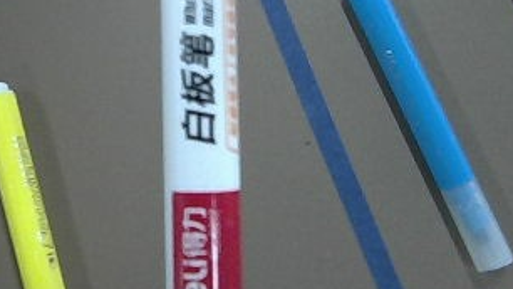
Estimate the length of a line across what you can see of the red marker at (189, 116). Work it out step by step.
Real size ≈ 1.4 cm
Edge pixels: (163, 117), (237, 115)
Size in the image = √((237 - 163)² + (117 - 115)²) = 74 px
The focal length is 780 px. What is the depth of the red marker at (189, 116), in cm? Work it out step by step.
Depth = focal length · real size / size in the image = 780 · 1.4 / 74 = 14.8 cm
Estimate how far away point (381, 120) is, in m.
0.334
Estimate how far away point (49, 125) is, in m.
0.333
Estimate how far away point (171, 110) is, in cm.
14.9
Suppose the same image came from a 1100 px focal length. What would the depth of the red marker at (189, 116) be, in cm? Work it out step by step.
Depth = focal length · real size / size in the image = 1100 · 1.4 / 74 = 20.8 cm
